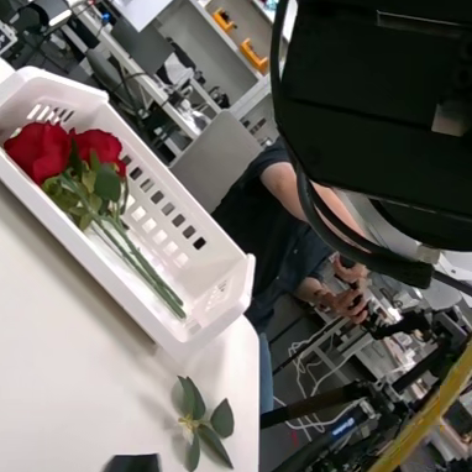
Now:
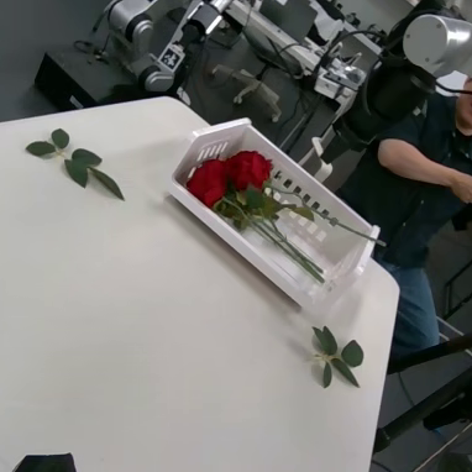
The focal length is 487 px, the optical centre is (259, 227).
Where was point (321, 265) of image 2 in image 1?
[181, 295]
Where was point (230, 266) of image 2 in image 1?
[58, 275]
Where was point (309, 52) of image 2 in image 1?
[158, 87]
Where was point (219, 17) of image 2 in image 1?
[68, 12]
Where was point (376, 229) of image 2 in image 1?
[251, 258]
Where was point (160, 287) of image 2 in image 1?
out of view
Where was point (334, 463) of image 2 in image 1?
out of view
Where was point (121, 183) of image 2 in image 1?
out of view
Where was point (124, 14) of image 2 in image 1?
out of view
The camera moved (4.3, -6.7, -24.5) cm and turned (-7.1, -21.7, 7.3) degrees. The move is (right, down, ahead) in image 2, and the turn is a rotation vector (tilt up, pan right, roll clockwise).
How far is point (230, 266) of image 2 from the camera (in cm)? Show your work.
Match in image 1: (58, 275)
Lens distortion: small
Corrected for the turn = (58, 275) rotated by (7.1, 21.7, -7.3) degrees = (256, 225)
Parallax in y = 225 - 266 = -41 px
Pixels from centre = 225 - 227 = -2 px
Depth = (focal length * move down - pixels from centre * move ahead) / parallax = (487 * (-6.7) - (-2) * (-24.5)) / (-41) = (-3262.9 - 49) / (-41) = -3311.9 / (-41) = 80.8 cm
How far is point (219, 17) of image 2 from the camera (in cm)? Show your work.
Match in image 1: (68, 12)
Lens distortion: small
Corrected for the turn = (68, 12) rotated by (7.1, 21.7, -7.3) degrees = (228, -29)
Parallax in y = -29 - 17 = -46 px
Pixels from centre = -29 - 227 = -256 px
Depth = (focal length * move down - pixels from centre * move ahead) / parallax = (487 * (-6.7) - (-256) * (-24.5)) / (-46) = (-3262.9 - 6272) / (-46) = -9534.9 / (-46) = 207.3 cm
